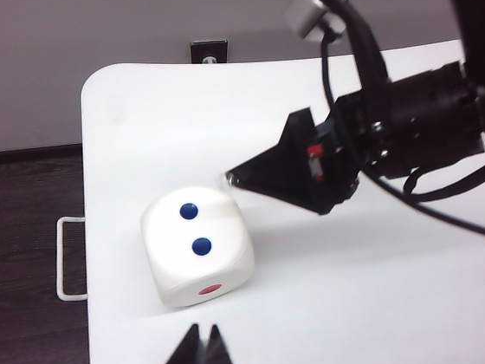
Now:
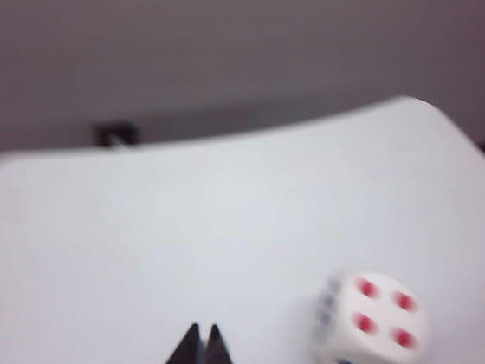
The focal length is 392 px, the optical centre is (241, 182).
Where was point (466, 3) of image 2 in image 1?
out of view
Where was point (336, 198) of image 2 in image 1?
hidden
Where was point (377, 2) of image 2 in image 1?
out of view
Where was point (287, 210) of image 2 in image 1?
hidden
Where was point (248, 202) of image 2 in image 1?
hidden
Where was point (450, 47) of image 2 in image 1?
out of view
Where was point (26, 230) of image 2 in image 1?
[127, 132]
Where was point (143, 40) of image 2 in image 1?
out of view
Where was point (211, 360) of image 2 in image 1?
on the gripper
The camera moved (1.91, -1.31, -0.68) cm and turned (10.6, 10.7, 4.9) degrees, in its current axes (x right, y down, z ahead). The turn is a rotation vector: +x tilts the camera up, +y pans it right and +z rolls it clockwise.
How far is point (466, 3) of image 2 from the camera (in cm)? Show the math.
Match in image 1: out of view, so can't triangulate
Depth by eye: about 97.7 cm
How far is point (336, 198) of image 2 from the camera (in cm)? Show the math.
Match in image 1: hidden, so can't triangulate
Depth by eye: about 52.9 cm
